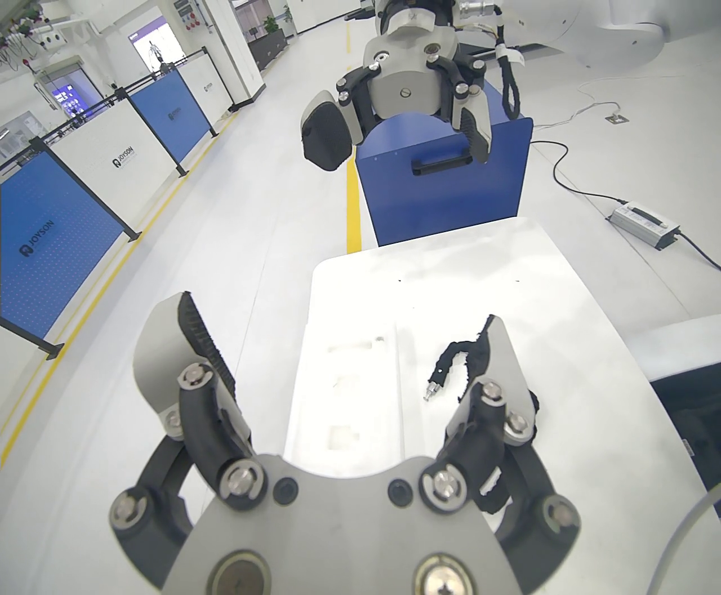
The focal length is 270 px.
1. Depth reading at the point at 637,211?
1.20 m from the camera.
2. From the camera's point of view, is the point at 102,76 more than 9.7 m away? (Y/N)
N.
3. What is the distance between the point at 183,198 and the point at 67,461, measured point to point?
About 2.93 m, straight-line.
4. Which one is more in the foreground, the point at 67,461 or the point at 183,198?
Going with the point at 67,461.
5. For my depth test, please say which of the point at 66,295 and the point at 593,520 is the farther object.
It would be the point at 66,295.
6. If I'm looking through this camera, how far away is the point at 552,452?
Close to 0.38 m.
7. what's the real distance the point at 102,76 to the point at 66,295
That's roughly 4.39 m.
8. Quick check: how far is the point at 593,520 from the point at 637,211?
That's roughly 1.59 m.
